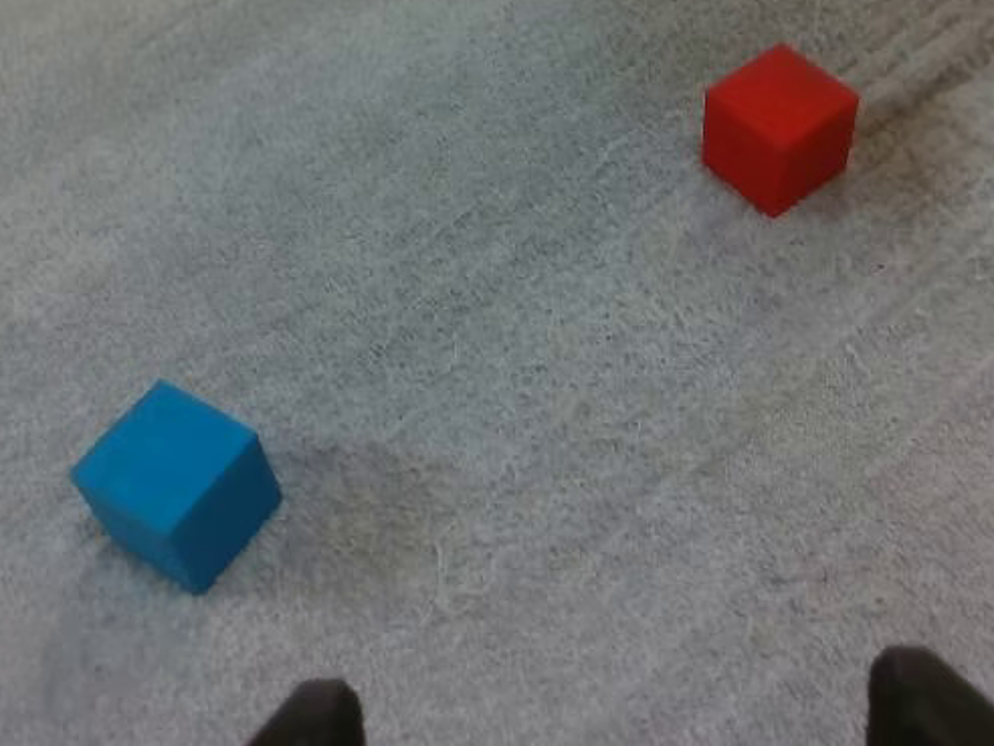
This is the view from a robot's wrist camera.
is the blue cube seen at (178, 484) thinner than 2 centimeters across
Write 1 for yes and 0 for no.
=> 0
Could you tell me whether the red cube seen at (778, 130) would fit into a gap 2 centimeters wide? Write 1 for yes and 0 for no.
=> 0
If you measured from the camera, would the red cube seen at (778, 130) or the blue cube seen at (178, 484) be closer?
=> the blue cube
